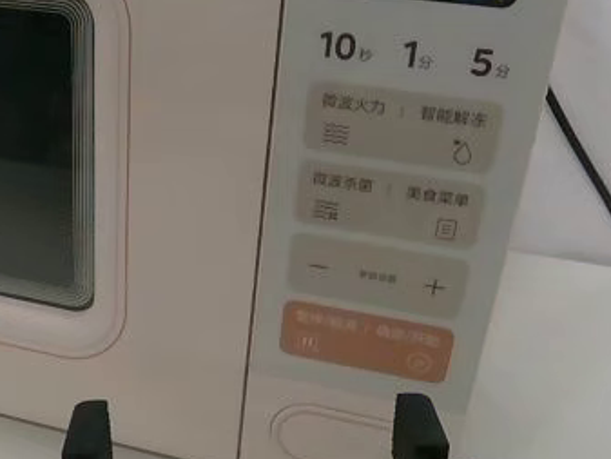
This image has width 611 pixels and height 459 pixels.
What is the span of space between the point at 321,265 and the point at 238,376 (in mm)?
59

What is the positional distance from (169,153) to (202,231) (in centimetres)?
3.0

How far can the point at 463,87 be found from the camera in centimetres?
21.8

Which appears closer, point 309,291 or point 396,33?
point 396,33

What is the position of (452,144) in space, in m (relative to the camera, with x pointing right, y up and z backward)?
(0.045, 0.027, -0.226)

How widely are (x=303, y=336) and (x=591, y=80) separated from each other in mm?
337

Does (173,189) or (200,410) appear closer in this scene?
(173,189)

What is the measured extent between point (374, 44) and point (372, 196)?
49 mm

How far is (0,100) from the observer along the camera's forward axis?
25.0 cm

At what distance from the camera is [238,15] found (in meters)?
0.22

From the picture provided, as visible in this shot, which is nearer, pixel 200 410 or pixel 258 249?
pixel 258 249

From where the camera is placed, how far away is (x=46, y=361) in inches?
11.33

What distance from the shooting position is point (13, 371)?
29.3cm

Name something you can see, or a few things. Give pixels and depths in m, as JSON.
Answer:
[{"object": "button", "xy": [338, 436], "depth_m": 0.277}, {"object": "orange key", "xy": [365, 338], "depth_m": 0.258}]

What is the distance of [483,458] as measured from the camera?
35.0 centimetres

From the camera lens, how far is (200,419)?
0.29m

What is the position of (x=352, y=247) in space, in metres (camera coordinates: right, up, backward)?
(0.015, -0.006, -0.245)

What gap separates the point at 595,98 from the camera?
0.51 m
